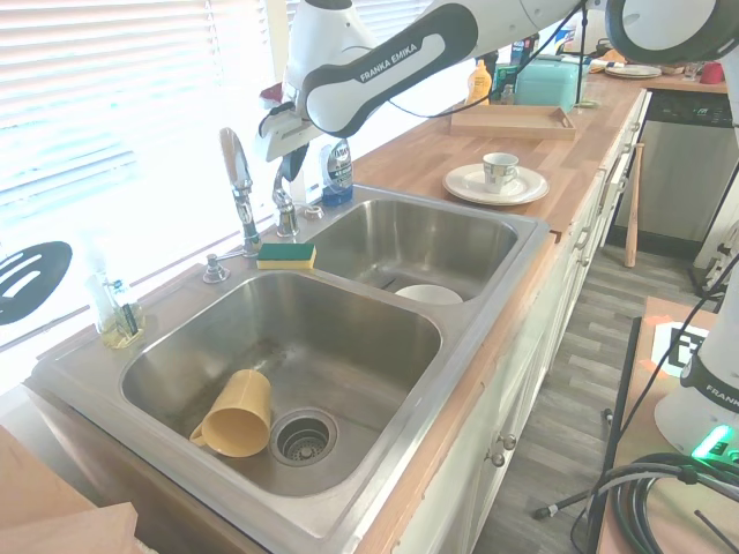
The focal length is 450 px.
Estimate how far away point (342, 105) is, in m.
0.60
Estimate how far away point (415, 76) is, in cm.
55.9
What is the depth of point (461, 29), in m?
0.52
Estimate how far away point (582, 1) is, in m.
0.50
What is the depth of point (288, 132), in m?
0.76
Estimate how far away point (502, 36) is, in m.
0.54
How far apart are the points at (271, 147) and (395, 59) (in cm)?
28.1
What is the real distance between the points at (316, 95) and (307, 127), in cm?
19.7
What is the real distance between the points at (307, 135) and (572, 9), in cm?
46.0
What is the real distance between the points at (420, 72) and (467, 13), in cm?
7.9
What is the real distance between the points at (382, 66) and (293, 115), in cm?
23.7
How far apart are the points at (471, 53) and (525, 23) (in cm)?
6.6
